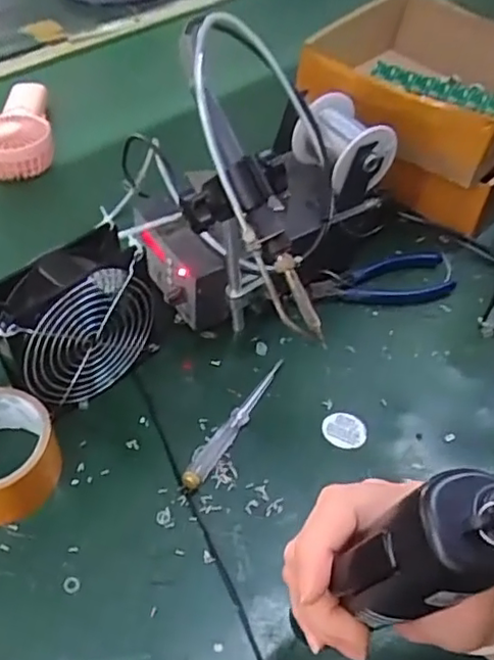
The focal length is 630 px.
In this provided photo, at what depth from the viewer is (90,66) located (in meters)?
0.848

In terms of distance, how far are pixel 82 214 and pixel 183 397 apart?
311 millimetres

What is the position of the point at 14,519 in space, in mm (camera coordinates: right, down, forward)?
(-165, 135, 433)

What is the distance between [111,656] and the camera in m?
0.375

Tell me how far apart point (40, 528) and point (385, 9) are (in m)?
0.633

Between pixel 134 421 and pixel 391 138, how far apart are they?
12.40 inches

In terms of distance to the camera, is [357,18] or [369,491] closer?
[369,491]

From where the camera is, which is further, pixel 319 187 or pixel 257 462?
pixel 319 187

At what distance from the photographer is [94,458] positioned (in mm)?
470

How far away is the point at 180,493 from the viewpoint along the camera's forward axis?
453 mm

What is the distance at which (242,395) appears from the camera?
51.8 cm

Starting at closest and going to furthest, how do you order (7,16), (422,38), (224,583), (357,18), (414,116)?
(224,583), (414,116), (357,18), (422,38), (7,16)

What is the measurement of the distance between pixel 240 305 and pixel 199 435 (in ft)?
0.381

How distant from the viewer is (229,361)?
0.538m

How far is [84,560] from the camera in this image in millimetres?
417

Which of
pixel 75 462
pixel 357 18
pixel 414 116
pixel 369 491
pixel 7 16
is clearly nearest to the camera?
pixel 369 491

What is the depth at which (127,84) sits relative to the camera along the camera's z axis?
87.2 cm

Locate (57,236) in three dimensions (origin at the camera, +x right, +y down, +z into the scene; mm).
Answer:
(-214, -105, 712)

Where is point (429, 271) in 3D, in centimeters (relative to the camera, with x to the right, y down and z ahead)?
(17.4, -5.5, 62.4)

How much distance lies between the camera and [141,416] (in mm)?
498

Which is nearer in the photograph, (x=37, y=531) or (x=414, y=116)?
(x=37, y=531)

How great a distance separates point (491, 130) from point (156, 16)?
61.9 centimetres

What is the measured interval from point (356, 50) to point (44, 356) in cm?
53.0
